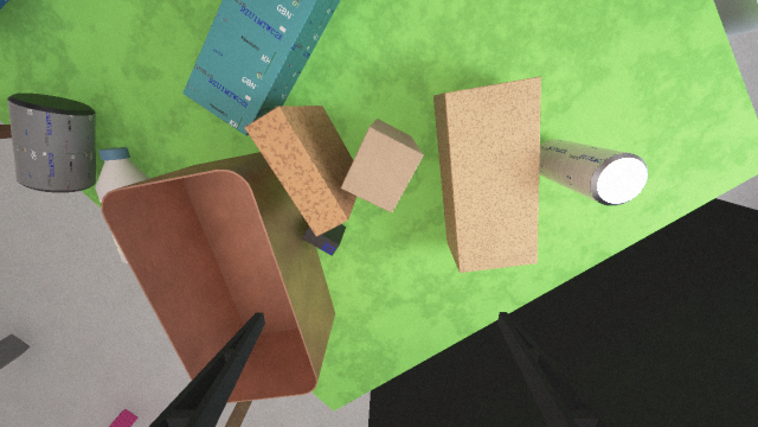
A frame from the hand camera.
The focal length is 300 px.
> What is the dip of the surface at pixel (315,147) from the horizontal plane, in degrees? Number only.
90
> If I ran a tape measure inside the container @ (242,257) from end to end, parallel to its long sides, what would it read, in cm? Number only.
30.8
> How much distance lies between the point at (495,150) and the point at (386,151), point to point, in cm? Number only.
14.0
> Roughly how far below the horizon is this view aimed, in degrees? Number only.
70
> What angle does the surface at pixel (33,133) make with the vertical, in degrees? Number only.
73
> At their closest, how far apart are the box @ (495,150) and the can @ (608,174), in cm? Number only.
2.9
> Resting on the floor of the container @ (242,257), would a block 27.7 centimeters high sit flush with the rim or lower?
Nope.
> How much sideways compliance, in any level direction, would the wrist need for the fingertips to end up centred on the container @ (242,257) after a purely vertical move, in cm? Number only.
23.7
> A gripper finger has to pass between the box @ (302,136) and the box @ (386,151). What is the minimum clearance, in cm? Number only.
0.8
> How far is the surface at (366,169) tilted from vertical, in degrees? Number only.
90
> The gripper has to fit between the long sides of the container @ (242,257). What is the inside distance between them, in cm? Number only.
16.6
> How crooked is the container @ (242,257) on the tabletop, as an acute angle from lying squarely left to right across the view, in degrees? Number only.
79
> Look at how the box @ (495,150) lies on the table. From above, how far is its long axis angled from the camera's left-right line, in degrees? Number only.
81
